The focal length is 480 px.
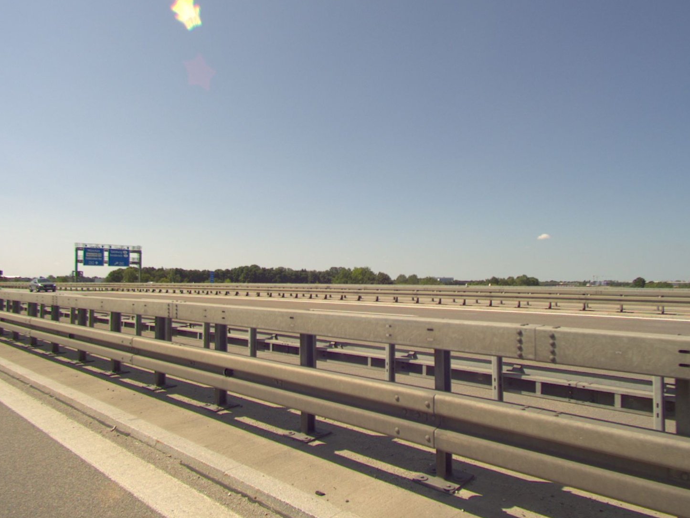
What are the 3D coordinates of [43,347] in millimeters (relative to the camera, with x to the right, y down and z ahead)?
(-5929, 1700, 9281)

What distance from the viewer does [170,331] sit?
9.06 m

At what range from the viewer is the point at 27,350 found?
29.6 feet

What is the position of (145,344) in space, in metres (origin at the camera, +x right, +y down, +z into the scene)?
(-5.16, 2.16, 12.25)

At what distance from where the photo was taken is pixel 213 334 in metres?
8.13

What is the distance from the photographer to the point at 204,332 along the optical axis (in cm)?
831

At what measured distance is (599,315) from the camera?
17812mm

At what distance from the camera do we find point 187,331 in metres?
8.74

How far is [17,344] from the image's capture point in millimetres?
9785

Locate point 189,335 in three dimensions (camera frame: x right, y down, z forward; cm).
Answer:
(-298, 143, 910)

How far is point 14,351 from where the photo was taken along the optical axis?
8801 mm

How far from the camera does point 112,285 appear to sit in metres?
55.7
